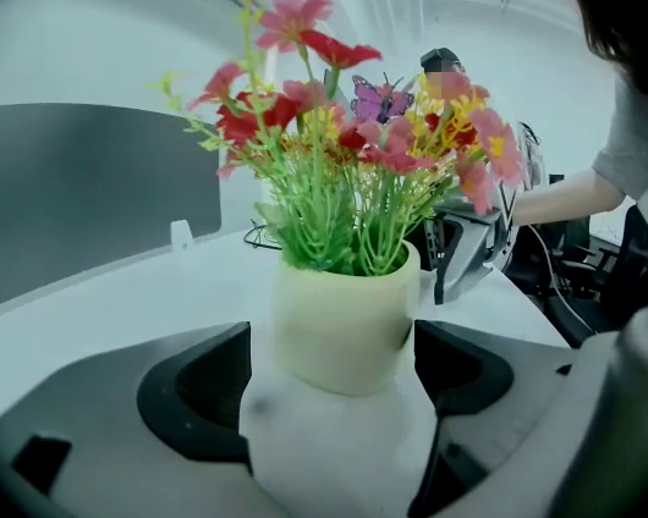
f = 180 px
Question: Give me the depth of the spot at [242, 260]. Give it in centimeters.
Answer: 30.0

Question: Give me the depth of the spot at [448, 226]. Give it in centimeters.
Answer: 15.8

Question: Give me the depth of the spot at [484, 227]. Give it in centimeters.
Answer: 12.7

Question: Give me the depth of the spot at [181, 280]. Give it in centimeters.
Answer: 22.8

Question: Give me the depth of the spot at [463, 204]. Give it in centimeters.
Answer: 15.4

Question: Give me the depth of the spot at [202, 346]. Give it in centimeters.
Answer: 7.0

